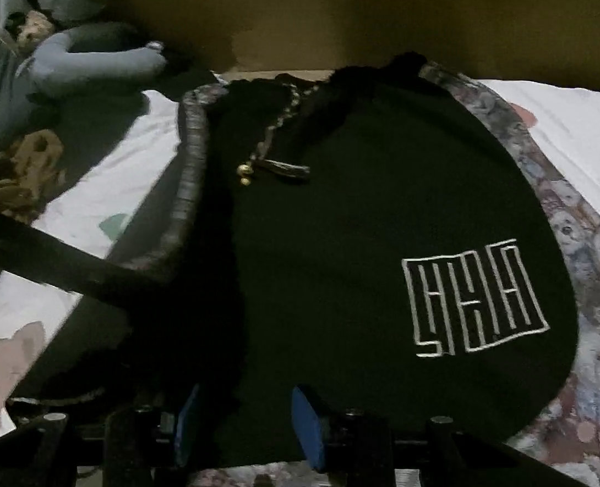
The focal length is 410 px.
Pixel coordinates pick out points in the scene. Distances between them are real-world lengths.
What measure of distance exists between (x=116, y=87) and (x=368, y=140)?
0.482 m

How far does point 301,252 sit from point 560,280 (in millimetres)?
179

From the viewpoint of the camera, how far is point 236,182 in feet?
1.280

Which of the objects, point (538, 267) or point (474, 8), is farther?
point (474, 8)

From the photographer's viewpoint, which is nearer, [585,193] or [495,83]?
[585,193]

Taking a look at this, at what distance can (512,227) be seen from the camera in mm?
251

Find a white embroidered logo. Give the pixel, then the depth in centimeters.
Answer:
(469, 302), 22.4 centimeters

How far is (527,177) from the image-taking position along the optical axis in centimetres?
27.3

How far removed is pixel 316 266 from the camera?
0.280 meters

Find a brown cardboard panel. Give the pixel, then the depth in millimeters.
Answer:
(450, 5), 401 millimeters

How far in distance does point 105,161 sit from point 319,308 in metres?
0.458

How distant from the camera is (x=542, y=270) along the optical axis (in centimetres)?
22.0

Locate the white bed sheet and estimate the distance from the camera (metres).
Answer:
(588,142), 0.292 metres

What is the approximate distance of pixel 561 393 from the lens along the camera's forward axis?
0.167 m

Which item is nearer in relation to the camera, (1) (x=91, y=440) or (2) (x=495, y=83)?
(1) (x=91, y=440)

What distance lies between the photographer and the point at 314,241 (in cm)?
29.7

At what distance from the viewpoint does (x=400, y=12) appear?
1.500 feet

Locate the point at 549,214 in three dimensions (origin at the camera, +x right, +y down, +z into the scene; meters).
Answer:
(0.174, -0.025, 0.245)

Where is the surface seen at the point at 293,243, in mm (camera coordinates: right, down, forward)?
(-5, 0, 303)

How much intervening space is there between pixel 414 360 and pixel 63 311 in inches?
13.85
